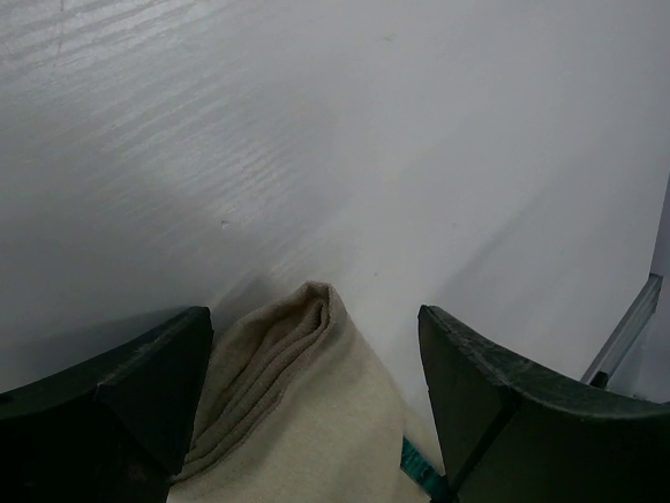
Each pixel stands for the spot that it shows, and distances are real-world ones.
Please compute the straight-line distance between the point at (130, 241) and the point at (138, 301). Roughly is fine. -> 0.02 metres
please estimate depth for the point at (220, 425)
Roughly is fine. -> 0.15 metres
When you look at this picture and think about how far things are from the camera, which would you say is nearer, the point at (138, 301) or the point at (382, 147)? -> the point at (138, 301)
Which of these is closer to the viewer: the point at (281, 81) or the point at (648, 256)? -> the point at (281, 81)
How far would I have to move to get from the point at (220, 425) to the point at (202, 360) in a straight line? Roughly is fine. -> 0.03 metres
